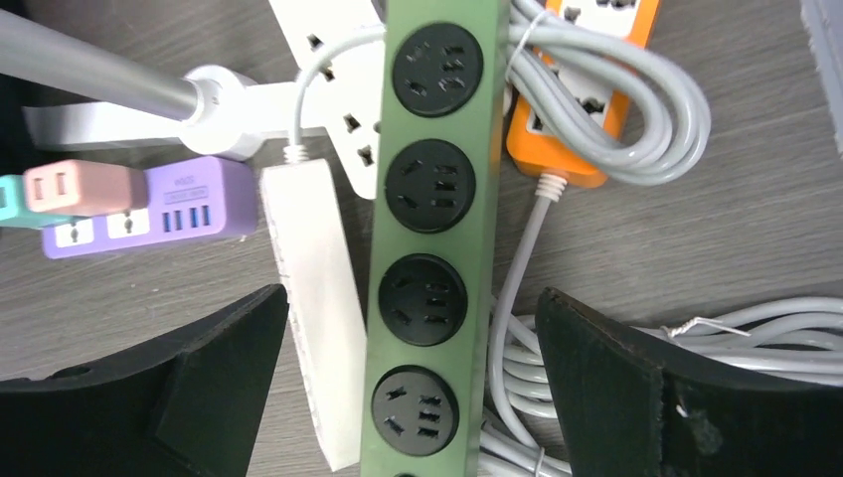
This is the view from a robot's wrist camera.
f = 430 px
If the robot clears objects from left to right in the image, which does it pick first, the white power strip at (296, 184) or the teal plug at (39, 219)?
the teal plug

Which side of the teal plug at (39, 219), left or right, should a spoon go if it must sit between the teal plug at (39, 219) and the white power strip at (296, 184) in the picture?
right

